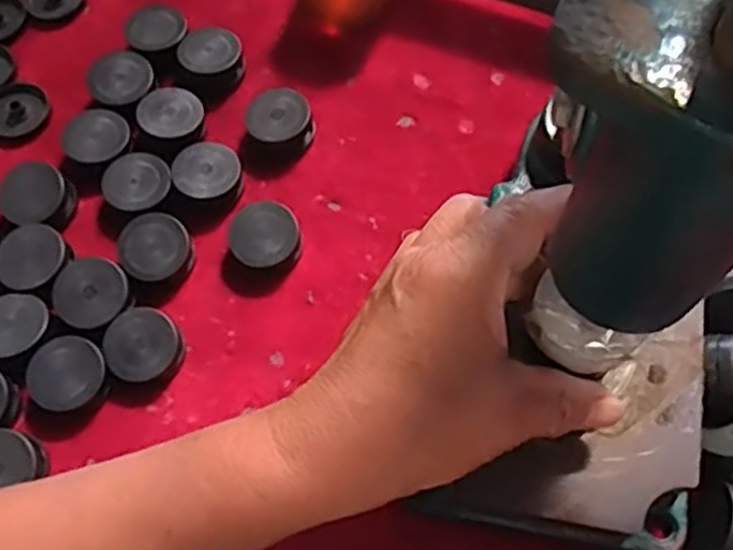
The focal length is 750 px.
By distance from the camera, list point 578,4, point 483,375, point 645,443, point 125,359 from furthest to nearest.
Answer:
point 125,359, point 645,443, point 483,375, point 578,4

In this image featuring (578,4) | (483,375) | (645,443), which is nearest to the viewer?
(578,4)

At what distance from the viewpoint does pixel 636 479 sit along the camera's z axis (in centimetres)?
29.2

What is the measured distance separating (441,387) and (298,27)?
0.258 meters

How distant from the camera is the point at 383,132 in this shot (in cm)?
39.1

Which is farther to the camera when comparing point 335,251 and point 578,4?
point 335,251

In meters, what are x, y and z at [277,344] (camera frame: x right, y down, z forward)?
(-0.042, 0.032, 0.351)

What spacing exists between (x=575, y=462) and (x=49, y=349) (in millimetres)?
229

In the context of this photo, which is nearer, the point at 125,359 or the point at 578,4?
the point at 578,4

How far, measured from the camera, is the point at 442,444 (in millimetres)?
241

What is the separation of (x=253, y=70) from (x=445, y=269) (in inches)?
8.23

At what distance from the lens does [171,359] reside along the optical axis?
0.334m

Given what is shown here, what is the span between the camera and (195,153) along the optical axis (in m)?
0.368

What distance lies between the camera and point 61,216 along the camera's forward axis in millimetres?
364

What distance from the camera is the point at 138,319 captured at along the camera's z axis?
338mm

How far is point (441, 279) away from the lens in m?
0.247

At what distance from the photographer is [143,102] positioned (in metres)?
0.380

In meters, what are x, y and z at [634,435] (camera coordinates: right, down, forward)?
(0.107, 0.064, 0.299)

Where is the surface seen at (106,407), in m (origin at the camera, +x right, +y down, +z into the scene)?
(-0.117, 0.059, 0.336)

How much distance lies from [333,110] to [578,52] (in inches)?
10.40

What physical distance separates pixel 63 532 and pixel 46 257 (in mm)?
149

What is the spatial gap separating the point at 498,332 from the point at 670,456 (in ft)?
0.322

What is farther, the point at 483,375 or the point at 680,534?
the point at 680,534
